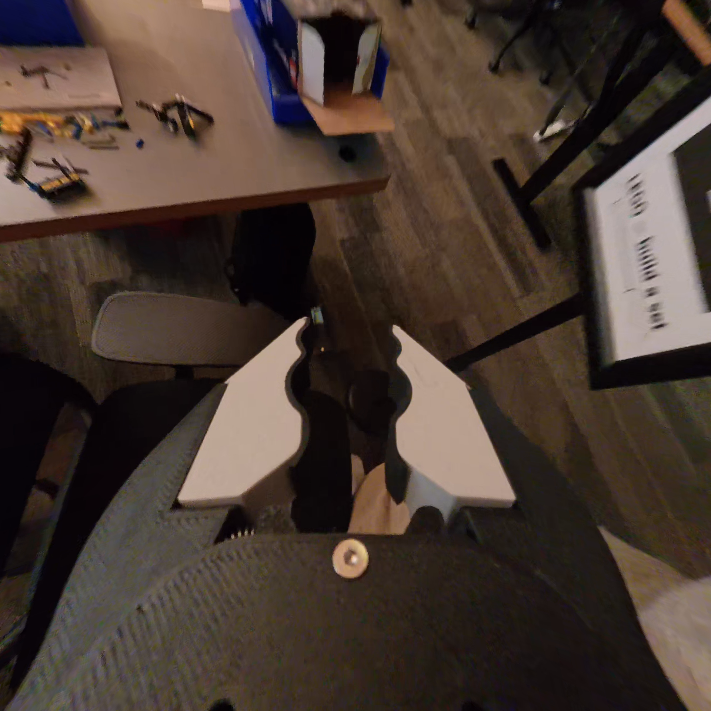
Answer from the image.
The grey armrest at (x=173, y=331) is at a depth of 387 millimeters.
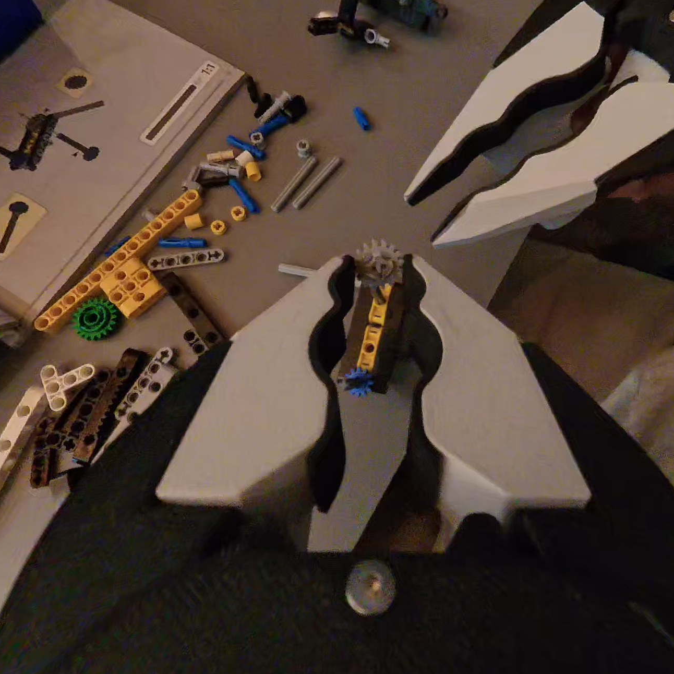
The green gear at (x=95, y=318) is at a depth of 227 millimeters.
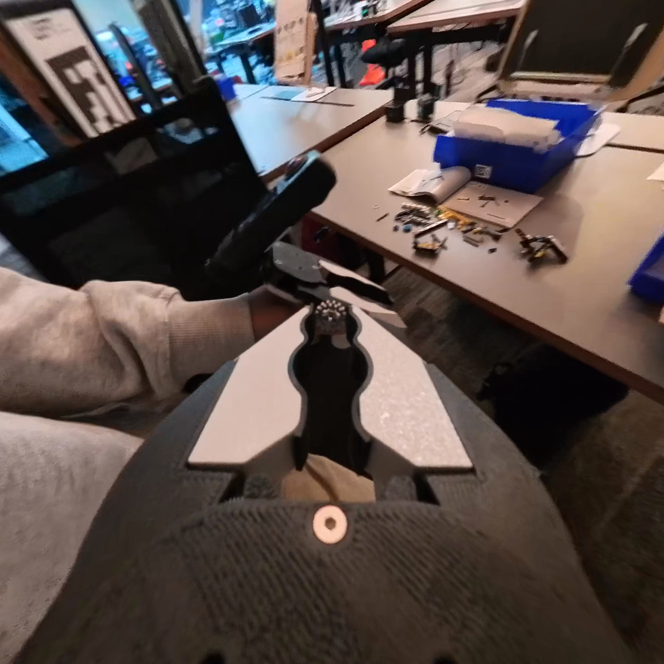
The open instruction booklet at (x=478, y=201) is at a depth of 683 millimeters.
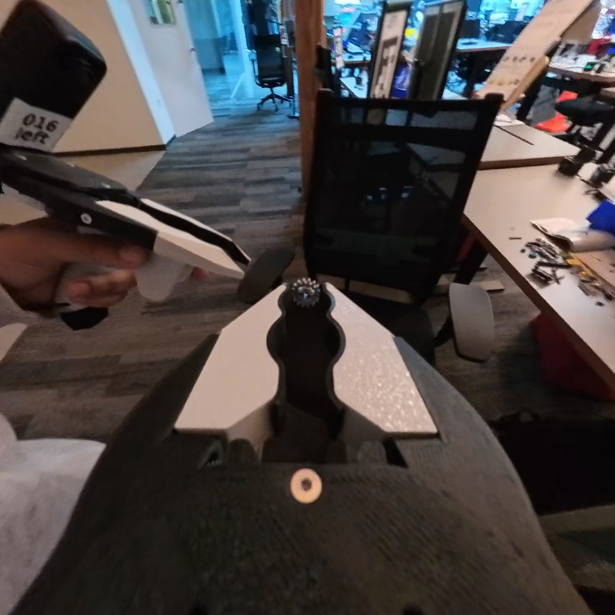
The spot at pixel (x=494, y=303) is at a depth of 1566 millimeters.
